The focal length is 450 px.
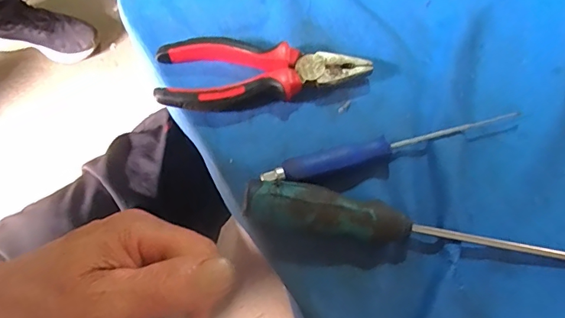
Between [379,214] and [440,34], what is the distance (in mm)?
167

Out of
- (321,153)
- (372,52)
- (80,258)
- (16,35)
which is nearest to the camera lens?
(80,258)

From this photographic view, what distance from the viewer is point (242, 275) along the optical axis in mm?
906

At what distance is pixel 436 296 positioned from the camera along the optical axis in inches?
11.39

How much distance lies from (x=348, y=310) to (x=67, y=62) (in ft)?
3.299

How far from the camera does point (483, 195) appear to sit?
32.2 centimetres

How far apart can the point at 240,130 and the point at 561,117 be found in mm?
237

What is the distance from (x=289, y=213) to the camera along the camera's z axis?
0.923ft

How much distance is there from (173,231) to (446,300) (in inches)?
6.98

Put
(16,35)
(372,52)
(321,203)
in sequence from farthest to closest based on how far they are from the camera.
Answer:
(16,35), (372,52), (321,203)

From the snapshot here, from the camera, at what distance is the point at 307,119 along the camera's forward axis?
33.7 cm

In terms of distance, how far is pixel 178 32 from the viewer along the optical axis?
357 mm

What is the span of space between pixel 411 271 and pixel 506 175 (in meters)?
0.102

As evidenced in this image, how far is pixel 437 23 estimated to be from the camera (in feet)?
1.207

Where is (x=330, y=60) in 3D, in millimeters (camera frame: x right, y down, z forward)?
(36, -73, 338)

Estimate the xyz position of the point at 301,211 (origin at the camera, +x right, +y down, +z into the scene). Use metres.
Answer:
(0.012, 0.033, 0.281)

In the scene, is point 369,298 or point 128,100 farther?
point 128,100

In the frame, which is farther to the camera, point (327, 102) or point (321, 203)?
point (327, 102)

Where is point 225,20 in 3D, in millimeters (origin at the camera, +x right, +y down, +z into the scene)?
(-46, -111, 365)

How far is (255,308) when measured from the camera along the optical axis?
886mm

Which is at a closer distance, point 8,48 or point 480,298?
point 480,298

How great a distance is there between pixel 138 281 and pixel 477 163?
9.55 inches

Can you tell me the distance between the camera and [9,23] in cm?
97.3
